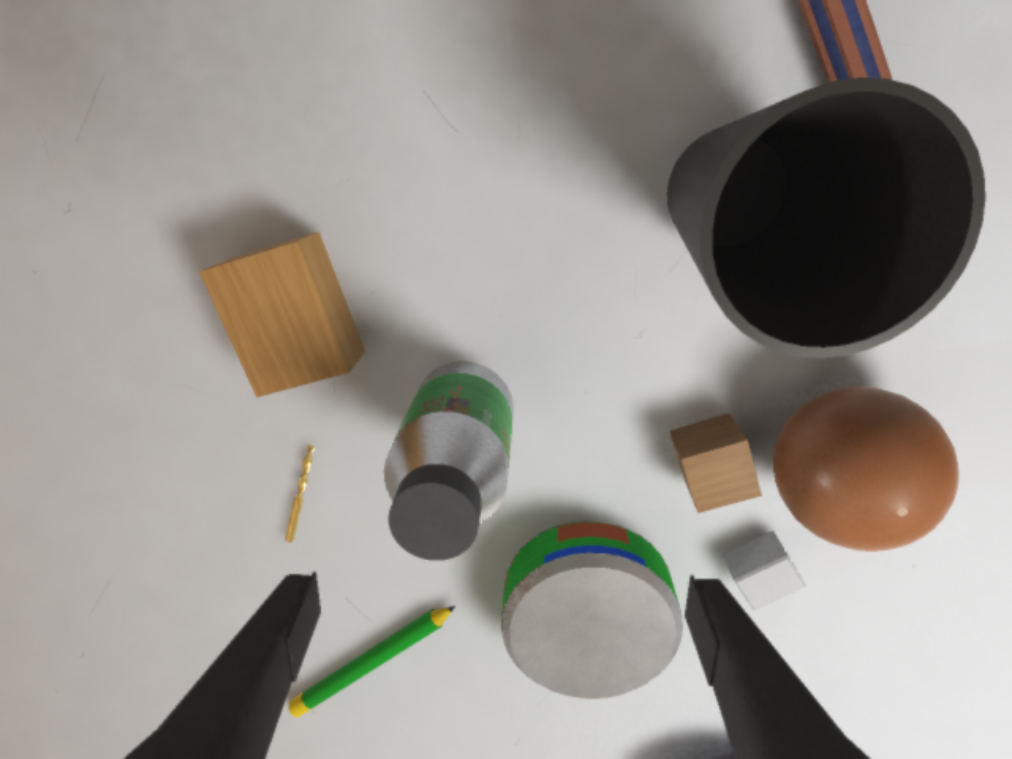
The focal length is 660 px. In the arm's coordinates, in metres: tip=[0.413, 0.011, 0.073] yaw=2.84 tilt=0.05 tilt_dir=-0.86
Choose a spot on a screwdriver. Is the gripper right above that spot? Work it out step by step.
Screwdriver: at (845, 38)
Where the gripper would land: (522, 343)
Offset right in the picture ≈ 0.109 m
Offset up in the picture ≈ 0.120 m
Picture right, in the arm's axes = (cos(yaw), sin(yaw)) = (cos(2.84), sin(2.84)) = (-0.955, 0.297)
Picture up, in the arm's axes = (-sin(yaw), cos(yaw)) = (-0.297, -0.955)
Move = offset right · picture right + offset up · picture up = 0.109 · (-0.955, 0.297) + 0.120 · (-0.297, -0.955) = (-0.140, -0.082) m
New position = tip + move = (0.413, 0.011) + (-0.140, -0.082) = (0.273, -0.071) m
Distance to move = √((-0.140)² + (-0.082)²) = 0.162 m
Lined up (within 0.02 m)? 0.162 ≥ 0.02, so no
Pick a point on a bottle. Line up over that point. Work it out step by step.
Bottle: at (449, 460)
Where the gripper would land: (522, 343)
Offset right in the picture ≈ -0.023 m
Offset up in the picture ≈ -0.018 m
Picture right, in the arm's axes = (cos(yaw), sin(yaw)) = (cos(2.84), sin(2.84)) = (-0.955, 0.297)
Picture up, in the arm's axes = (-sin(yaw), cos(yaw)) = (-0.297, -0.955)
Move = offset right · picture right + offset up · picture up = -0.023 · (-0.955, 0.297) + (-0.018) · (-0.297, -0.955) = (0.027, 0.010) m
New position = tip + move = (0.413, 0.011) + (0.027, 0.010) = (0.440, 0.021) m
Distance to move = √(0.027² + 0.010²) = 0.029 m
Already lined up (within 0.02 m)? 0.029 ≥ 0.02, so no
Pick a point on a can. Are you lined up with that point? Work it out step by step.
Can: at (590, 611)
Where the gripper would land: (522, 343)
Offset right in the picture ≈ 0.034 m
Offset up in the picture ≈ -0.116 m
Picture right, in the arm's axes = (cos(yaw), sin(yaw)) = (cos(2.84), sin(2.84)) = (-0.955, 0.297)
Picture up, in the arm's axes = (-sin(yaw), cos(yaw)) = (-0.297, -0.955)
Move = offset right · picture right + offset up · picture up = 0.034 · (-0.955, 0.297) + (-0.116) · (-0.297, -0.955) = (0.002, 0.121) m
New position = tip + move = (0.413, 0.011) + (0.002, 0.121) = (0.415, 0.132) m
Distance to move = √(0.002² + 0.121²) = 0.121 m
Lined up (within 0.02 m)? 0.121 ≥ 0.02, so no
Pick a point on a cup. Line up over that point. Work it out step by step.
Cup: at (832, 214)
Where the gripper would land: (522, 343)
Offset right in the picture ≈ 0.106 m
Offset up in the picture ≈ 0.062 m
Picture right, in the arm's axes = (cos(yaw), sin(yaw)) = (cos(2.84), sin(2.84)) = (-0.955, 0.297)
Picture up, in the arm's axes = (-sin(yaw), cos(yaw)) = (-0.297, -0.955)
Move = offset right · picture right + offset up · picture up = 0.106 · (-0.955, 0.297) + 0.062 · (-0.297, -0.955) = (-0.120, -0.028) m
New position = tip + move = (0.413, 0.011) + (-0.120, -0.028) = (0.293, -0.017) m
Distance to move = √((-0.120)² + (-0.028)²) = 0.123 m
Already lined up (within 0.02 m)? 0.123 ≥ 0.02, so no
